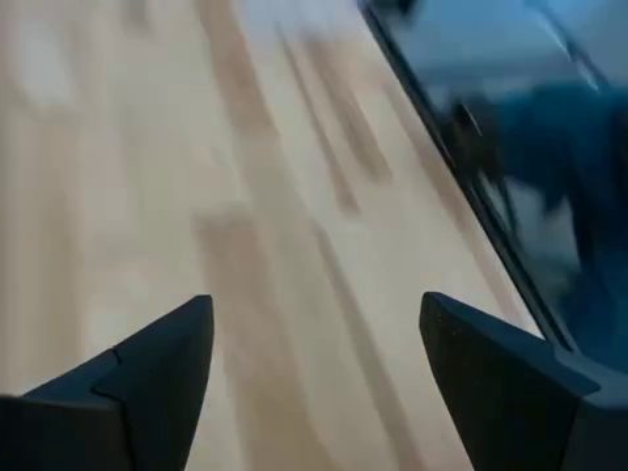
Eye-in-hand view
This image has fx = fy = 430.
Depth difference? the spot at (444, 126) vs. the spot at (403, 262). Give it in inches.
2.2 inches
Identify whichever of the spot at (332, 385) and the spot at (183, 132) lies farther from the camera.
the spot at (183, 132)
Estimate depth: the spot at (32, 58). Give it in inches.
15.2 inches
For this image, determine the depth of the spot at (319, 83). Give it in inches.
17.1 inches
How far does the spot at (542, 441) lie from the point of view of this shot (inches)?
2.7 inches
